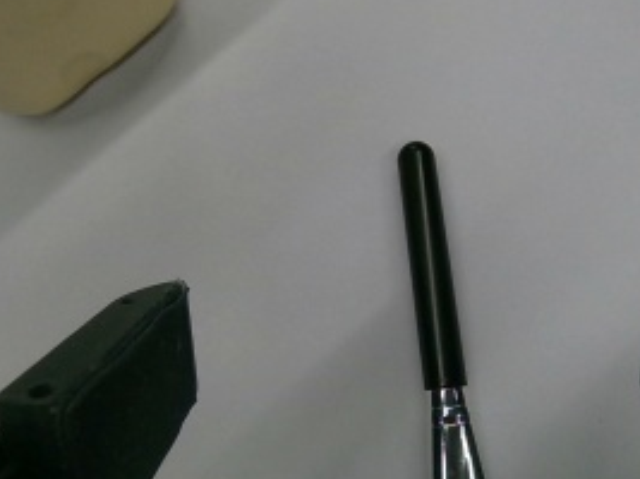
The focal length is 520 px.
- What's the distance between the shiny metal ferrule at (454, 458) and the dark handle at (418, 173)? Tell me briefly.
- Approximately 3.2 in.
- Judging by the image, how wide do you think the dark handle at (418, 173) is? Tell me briefly.
- Maybe 0.4 in.
- Sanity check: how long is the dark handle at (418, 173) really? Tell me briefly.
- Approximately 2.8 in.
